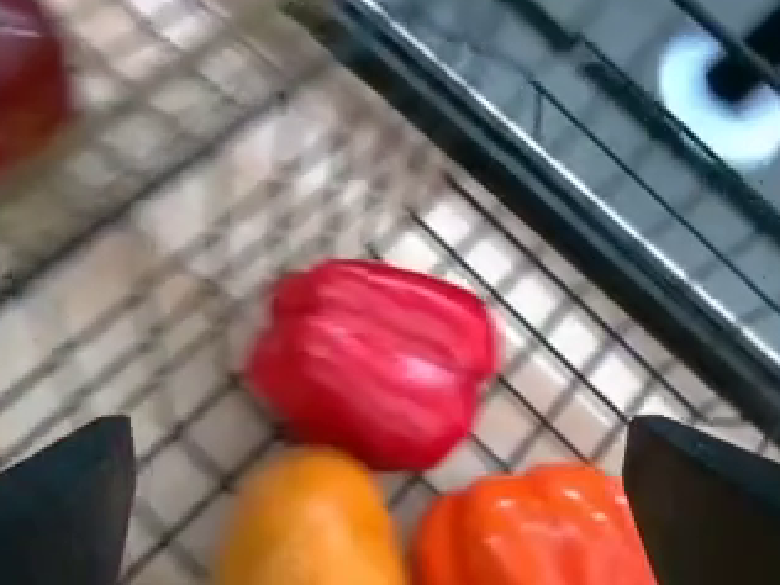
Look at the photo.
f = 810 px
From the camera's view, which of the two is not the rightmost: the orange-red tomato at [534, 573] or the red pepper at [373, 354]?
A. the red pepper
B. the orange-red tomato
A
Is pulling the orange-red tomato at [534, 573] to the right in the photo a way to move it away from the red pepper at [373, 354]?
A. no
B. yes
B
Reading the image line by line, starting at the top like a page of text, which of the red pepper at [373, 354] or the orange-red tomato at [534, 573] comes later?
A. the red pepper
B. the orange-red tomato
B
If the gripper ignored the item closer to the image's top edge, which of the red pepper at [373, 354] or the orange-red tomato at [534, 573] would it pick?
A. the red pepper
B. the orange-red tomato
B
